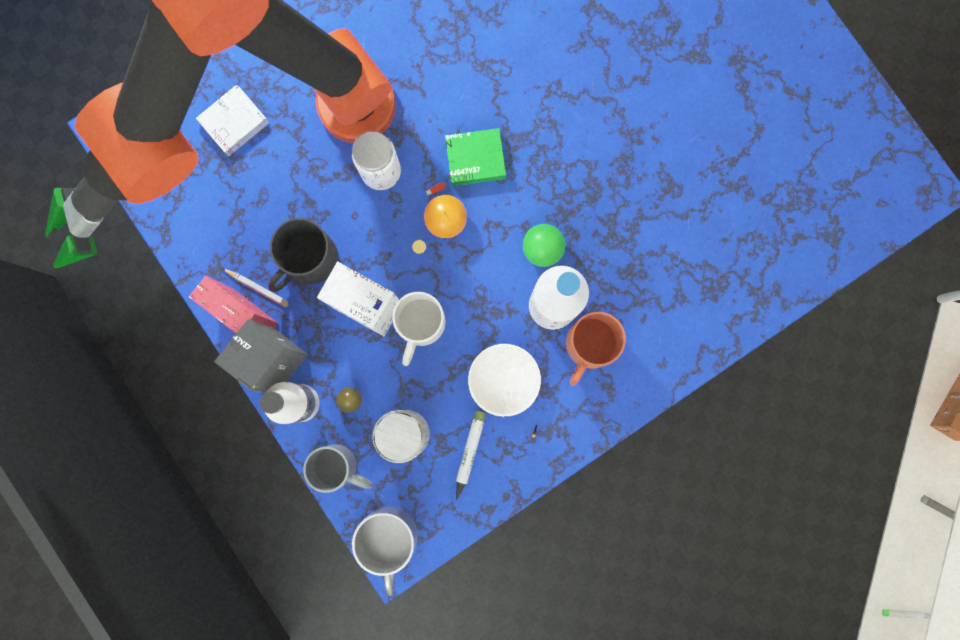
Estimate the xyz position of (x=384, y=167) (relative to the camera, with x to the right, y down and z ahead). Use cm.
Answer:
(-14.2, -22.6, 152.8)

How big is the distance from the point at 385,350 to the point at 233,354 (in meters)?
0.28

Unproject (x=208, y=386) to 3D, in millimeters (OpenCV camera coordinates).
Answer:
(-593, 145, 2248)

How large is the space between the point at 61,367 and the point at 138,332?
0.32 m

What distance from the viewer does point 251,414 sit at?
7.360ft

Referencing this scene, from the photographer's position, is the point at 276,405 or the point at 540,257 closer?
the point at 276,405

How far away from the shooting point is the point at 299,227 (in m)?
1.60

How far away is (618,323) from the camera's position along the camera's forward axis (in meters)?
1.54

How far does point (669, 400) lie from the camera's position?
5.333ft

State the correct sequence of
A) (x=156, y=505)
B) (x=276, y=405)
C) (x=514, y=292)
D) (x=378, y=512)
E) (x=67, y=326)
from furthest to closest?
(x=67, y=326) > (x=156, y=505) > (x=514, y=292) > (x=378, y=512) > (x=276, y=405)

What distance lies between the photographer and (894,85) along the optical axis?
7.551 ft

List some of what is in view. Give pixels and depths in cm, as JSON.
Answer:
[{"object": "mug", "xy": [385, 543], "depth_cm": 160.4}, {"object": "marker", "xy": [469, 451], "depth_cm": 160.2}]

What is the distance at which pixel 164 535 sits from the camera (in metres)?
1.90

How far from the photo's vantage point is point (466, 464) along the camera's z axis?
1600mm

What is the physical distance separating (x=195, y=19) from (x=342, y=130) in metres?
0.64

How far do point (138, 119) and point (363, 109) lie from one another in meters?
0.47

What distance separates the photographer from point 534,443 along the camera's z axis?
1.62m

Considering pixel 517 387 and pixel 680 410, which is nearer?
pixel 517 387
